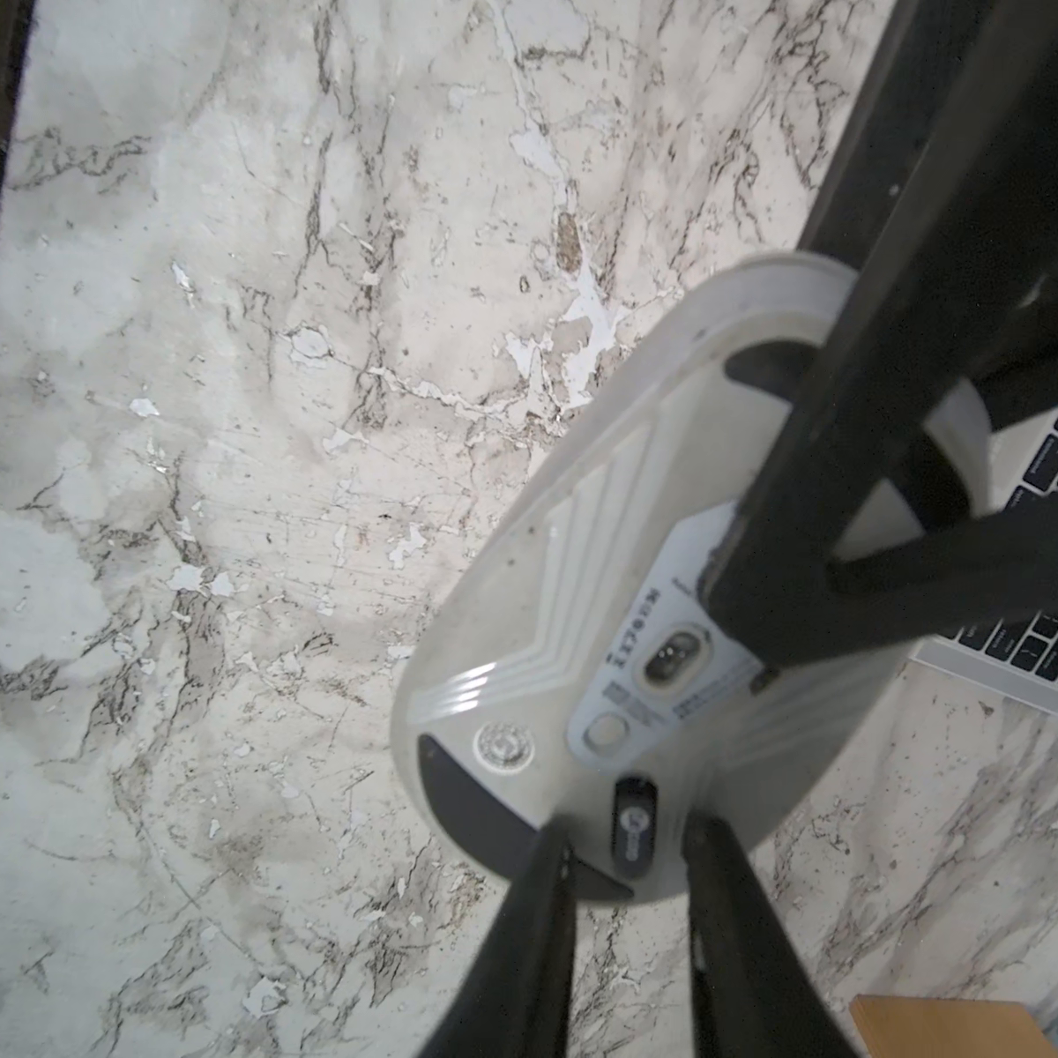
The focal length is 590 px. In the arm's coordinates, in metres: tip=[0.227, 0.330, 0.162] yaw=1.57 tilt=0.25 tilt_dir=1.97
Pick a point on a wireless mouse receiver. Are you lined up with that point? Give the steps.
Wireless mouse receiver: at (634, 824)
Where the gripper would land: (620, 863)
Offset right in the image ≈ 0.002 m
Offset up in the image ≈ 0.010 m
Image right, in the arm's axes = (cos(yaw), sin(yaw)) = (cos(1.57), sin(1.57)) = (0.001, 1.000)
Image up, in the arm's axes = (-sin(yaw), cos(yaw)) = (-1.000, 0.001)
Move = offset right × image right + offset up × image up = 0.002 × (0.001, 1.000) + 0.010 × (-1.000, 0.001) = (-0.010, 0.002) m
Goal = tip + move = (0.227, 0.330) + (-0.010, 0.002) = (0.217, 0.332) m
Distance to move = √((-0.010)² + 0.002²) = 0.010 m
Lined up (within 0.02 m)? 0.010 < 0.02, so yes
